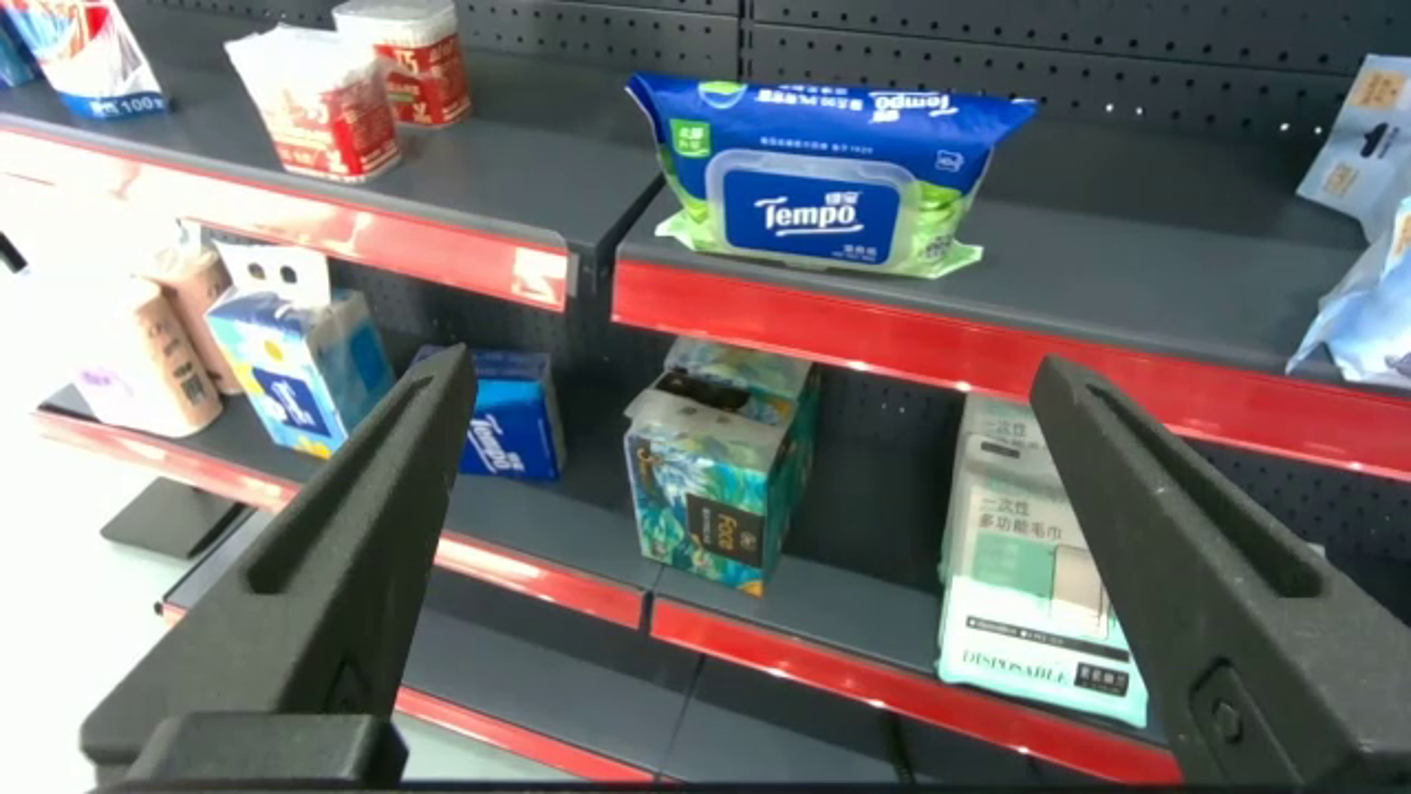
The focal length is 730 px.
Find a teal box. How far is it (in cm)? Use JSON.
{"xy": [305, 356], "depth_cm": 68.6}
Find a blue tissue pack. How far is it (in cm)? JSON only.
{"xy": [516, 431], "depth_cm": 72.2}
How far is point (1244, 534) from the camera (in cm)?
8.6
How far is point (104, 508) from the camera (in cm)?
138.8
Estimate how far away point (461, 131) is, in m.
0.542
